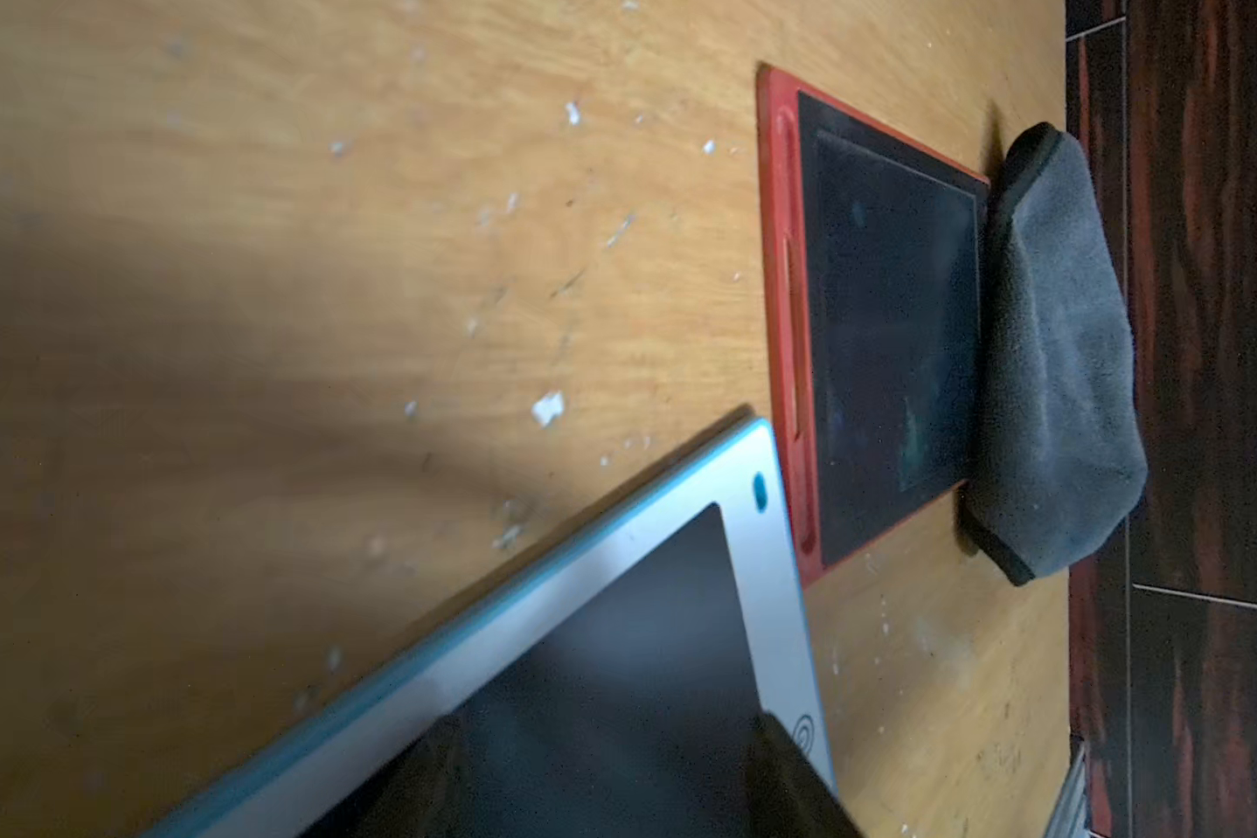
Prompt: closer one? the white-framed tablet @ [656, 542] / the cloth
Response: The white-framed tablet.

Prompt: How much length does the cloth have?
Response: 20.7 cm.

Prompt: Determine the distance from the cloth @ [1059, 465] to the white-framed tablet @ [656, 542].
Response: 26.9 cm.

